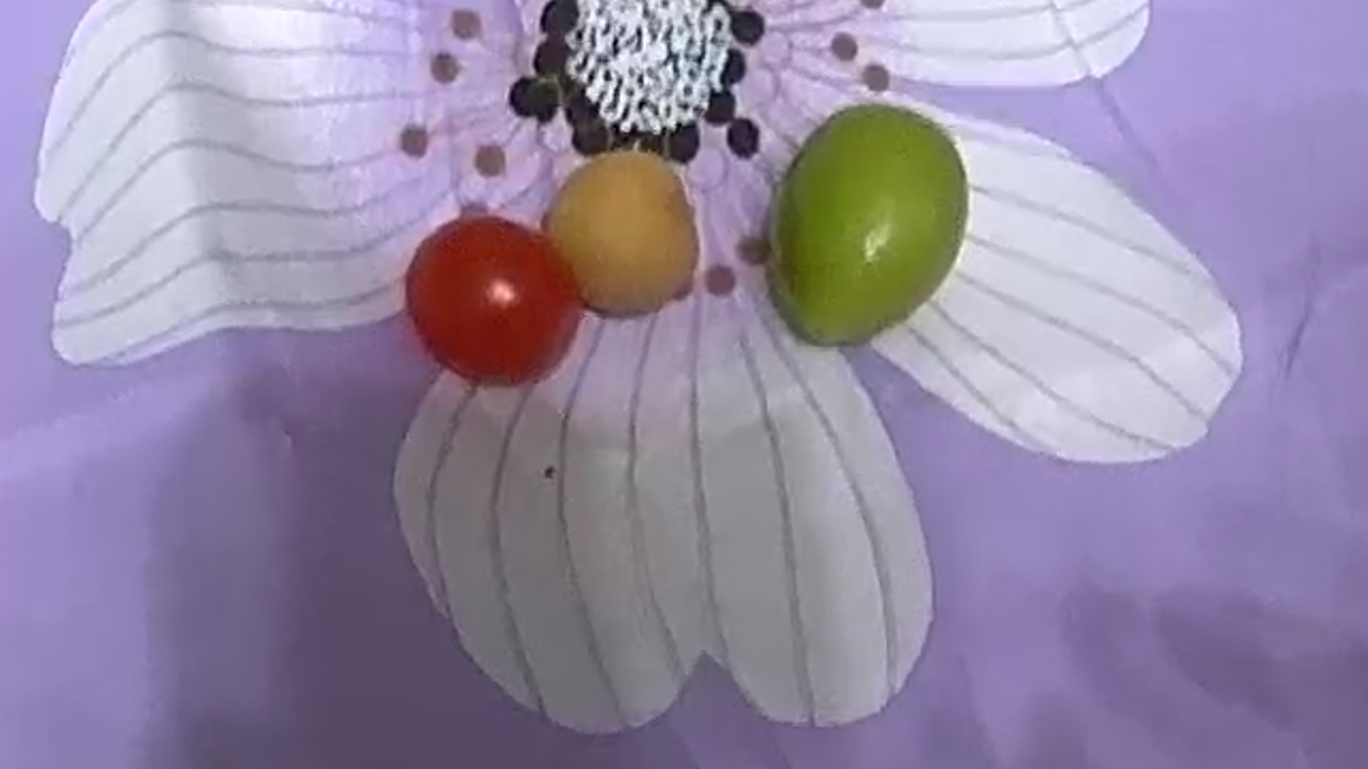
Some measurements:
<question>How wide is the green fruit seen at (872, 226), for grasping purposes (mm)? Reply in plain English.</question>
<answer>About 33 millimetres.</answer>
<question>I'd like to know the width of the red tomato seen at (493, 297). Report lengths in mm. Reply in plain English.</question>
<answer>It's about 26 millimetres across.</answer>
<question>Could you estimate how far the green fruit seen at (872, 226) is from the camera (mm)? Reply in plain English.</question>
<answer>Around 215 millimetres.</answer>
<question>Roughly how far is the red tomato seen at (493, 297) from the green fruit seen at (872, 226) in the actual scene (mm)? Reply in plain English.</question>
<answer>My estimate is 63 millimetres.</answer>
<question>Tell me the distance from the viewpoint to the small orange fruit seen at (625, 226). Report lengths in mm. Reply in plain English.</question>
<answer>209 millimetres.</answer>
